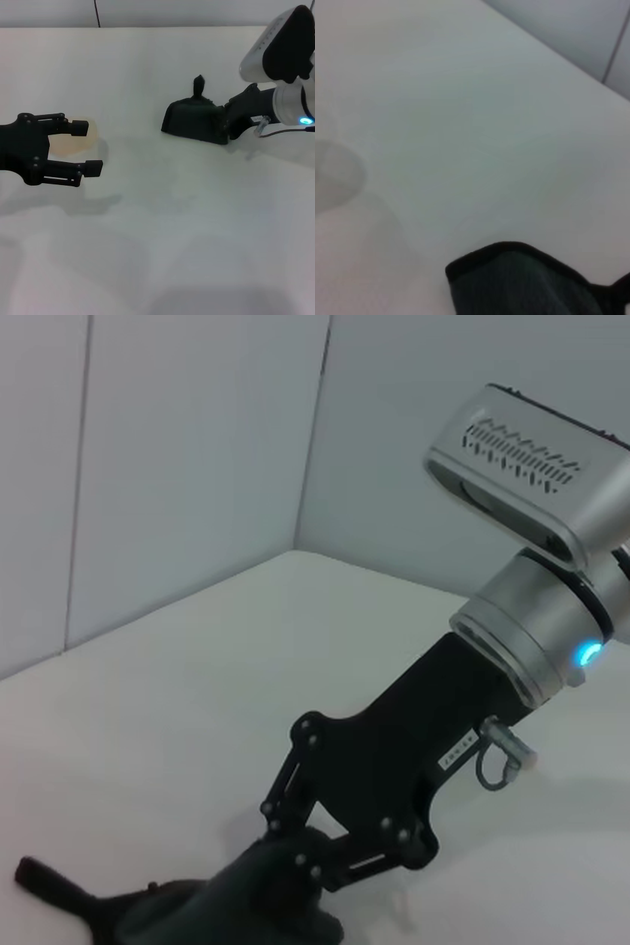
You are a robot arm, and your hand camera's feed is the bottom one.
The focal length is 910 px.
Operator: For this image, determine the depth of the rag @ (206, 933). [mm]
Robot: The depth is 366mm.
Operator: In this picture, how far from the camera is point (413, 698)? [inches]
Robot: Point (413, 698) sits about 15.7in away.
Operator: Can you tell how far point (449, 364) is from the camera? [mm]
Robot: Somewhere near 865mm.
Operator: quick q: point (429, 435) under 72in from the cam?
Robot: Yep.
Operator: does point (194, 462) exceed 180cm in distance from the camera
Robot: Nope.
